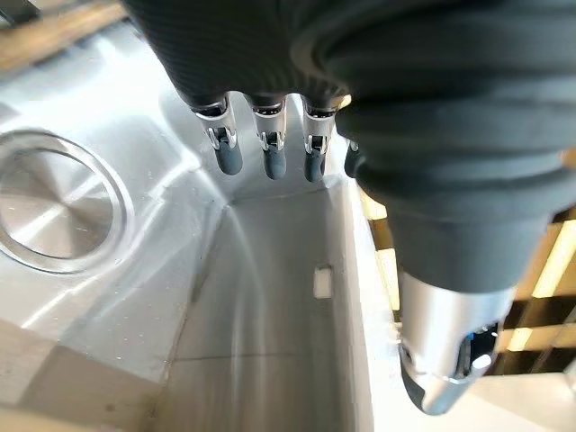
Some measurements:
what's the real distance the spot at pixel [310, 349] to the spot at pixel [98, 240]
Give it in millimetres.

254

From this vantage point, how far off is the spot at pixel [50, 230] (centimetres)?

27

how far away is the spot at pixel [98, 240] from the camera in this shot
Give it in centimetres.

30

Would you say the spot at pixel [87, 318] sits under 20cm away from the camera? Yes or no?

No.

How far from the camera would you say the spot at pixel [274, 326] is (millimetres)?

329

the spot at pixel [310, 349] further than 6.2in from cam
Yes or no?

Yes.

